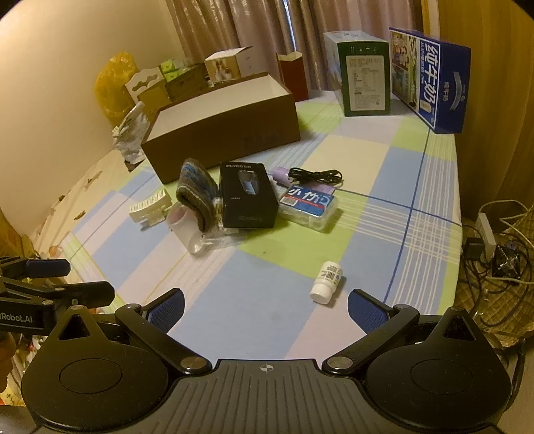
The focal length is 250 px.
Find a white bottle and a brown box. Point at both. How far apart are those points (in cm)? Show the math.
White bottle: pixel (325, 285), depth: about 28.2 cm
Brown box: pixel (247, 116), depth: about 47.8 cm
Gap in the image plane: about 31.8 cm
Depth gap = 47.8 - 28.2 = 19.6 cm
Distance = sqrt(gap in the image plane^2 + depth gap^2) = sqrt(31.8^2 + 19.6^2) = 37.4 cm
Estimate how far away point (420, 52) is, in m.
0.389
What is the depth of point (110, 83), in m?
1.251
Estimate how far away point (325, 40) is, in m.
0.580
